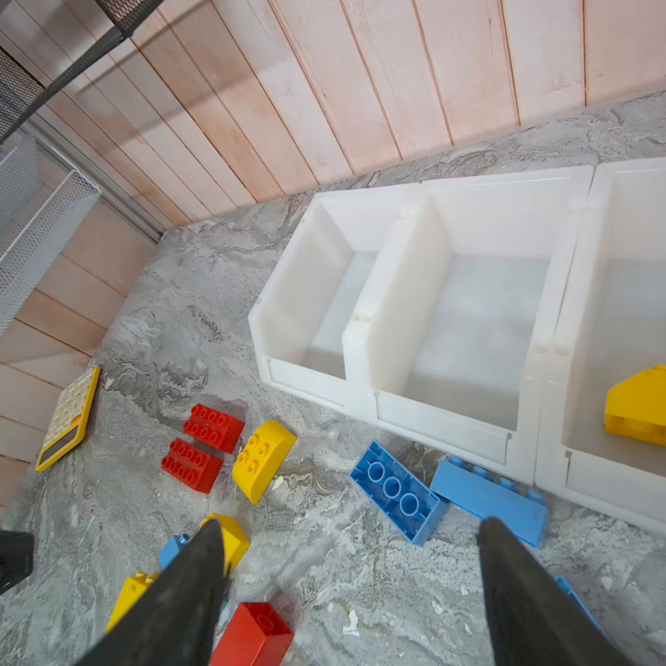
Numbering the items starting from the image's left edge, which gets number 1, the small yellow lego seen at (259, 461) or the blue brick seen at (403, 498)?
the small yellow lego
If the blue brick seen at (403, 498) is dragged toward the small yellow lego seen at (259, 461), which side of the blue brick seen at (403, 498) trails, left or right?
right
